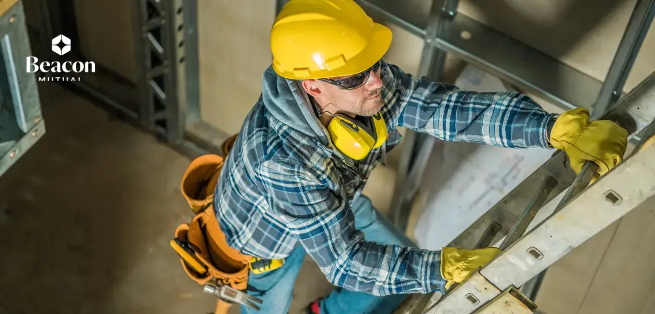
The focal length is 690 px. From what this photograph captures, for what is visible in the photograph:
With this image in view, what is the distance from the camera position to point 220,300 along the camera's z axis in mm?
2877

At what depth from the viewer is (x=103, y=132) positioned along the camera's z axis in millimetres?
4320

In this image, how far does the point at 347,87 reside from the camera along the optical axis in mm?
2086

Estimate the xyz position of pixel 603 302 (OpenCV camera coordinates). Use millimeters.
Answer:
(1256, 660, 3123)

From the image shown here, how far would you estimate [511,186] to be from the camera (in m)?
3.00

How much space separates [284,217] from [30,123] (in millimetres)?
1002

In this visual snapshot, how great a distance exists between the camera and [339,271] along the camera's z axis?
6.95 ft

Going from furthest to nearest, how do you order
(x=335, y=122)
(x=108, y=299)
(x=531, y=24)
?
(x=108, y=299) → (x=531, y=24) → (x=335, y=122)

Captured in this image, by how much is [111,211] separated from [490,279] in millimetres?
2796

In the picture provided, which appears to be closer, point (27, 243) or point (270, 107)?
point (270, 107)

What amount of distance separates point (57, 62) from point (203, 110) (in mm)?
1097

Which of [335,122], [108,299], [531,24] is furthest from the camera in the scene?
[108,299]

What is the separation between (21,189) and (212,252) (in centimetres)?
184

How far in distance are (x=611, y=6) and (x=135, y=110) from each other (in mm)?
2990

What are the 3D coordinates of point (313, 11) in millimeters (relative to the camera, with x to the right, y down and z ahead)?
(-40, -427, 2014)

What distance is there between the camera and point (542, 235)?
1535 millimetres

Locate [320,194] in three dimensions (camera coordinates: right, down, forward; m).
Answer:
(-0.02, 0.11, 2.09)

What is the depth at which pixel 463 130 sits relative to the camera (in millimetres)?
2297

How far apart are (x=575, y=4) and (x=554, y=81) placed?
12.1 inches

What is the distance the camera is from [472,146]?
306cm

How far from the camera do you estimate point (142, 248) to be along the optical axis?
3.79m

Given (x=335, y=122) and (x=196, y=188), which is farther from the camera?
(x=196, y=188)
